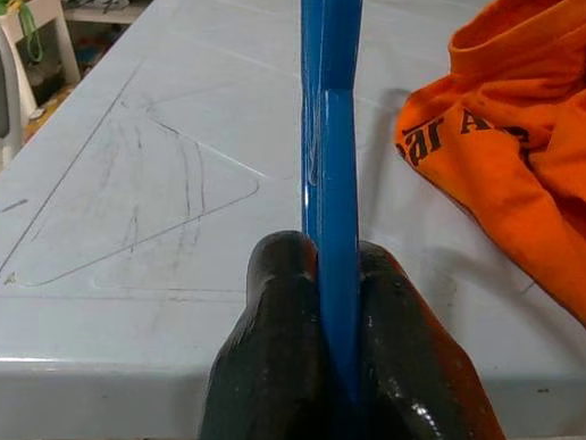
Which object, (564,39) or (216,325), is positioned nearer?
(216,325)

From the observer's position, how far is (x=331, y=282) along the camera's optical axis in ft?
0.23

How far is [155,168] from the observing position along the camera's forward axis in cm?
22.4

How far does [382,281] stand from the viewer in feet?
0.23

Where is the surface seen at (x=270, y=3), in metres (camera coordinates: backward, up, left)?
(-0.508, 0.234, 0.024)

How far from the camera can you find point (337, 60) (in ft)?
0.28

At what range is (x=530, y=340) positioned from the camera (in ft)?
0.51

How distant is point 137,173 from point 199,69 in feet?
0.47

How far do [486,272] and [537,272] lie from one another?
18 millimetres

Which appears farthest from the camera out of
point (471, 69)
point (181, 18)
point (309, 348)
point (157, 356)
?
point (181, 18)

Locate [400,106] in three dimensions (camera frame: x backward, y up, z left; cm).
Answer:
(-30.5, 7.5, -7.1)

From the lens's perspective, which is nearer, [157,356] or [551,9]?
[157,356]

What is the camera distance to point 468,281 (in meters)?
0.17

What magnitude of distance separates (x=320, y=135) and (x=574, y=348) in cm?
12.7

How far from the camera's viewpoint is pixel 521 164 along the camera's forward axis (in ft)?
0.63

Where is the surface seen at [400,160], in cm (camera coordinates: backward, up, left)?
(-24.9, 3.2, -5.8)

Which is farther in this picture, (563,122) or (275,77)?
(275,77)

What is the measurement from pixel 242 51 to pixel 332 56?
0.31 metres

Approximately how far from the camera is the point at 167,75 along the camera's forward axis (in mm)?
322

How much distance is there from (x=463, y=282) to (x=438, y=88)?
13.4 centimetres

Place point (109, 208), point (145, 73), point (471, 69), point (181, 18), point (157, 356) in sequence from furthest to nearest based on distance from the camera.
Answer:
point (181, 18) → point (145, 73) → point (471, 69) → point (109, 208) → point (157, 356)

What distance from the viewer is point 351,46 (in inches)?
3.29

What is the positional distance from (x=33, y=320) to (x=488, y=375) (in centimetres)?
14.6
